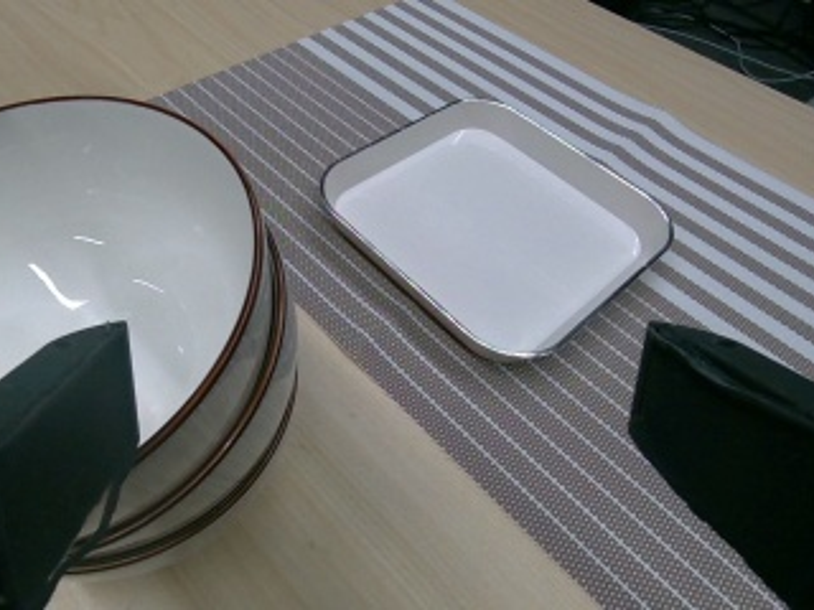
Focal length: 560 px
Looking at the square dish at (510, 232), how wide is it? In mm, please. 148 mm.
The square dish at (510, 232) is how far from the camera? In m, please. 0.31 m.
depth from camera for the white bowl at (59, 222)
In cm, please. 17 cm.
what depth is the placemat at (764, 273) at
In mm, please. 304 mm.
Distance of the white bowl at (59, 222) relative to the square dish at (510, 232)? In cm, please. 23 cm.
